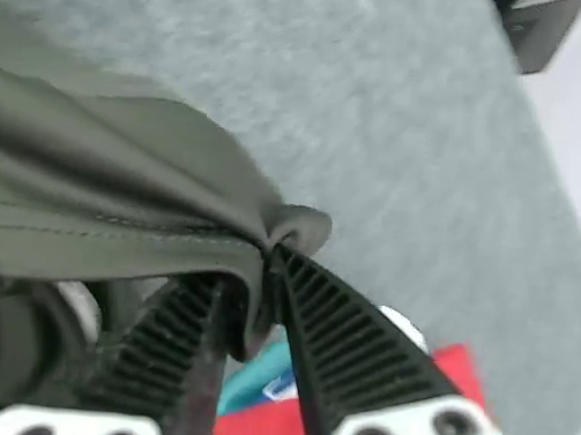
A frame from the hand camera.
I want the one farther from the camera, the spot at (x=172, y=23) or the spot at (x=575, y=160). -> the spot at (x=575, y=160)
I want the one farther from the camera, the spot at (x=352, y=263) or the spot at (x=455, y=292). -> the spot at (x=455, y=292)
I want the one farther from the camera, the spot at (x=418, y=424) or the spot at (x=442, y=261). -> the spot at (x=442, y=261)
Range to the spot at (x=396, y=406)? -> 3.3 in
How far from the spot at (x=352, y=263) is the spot at (x=418, y=424)? -> 10.3 in
distance the spot at (x=172, y=23) and the spot at (x=396, y=406) -> 9.0 in
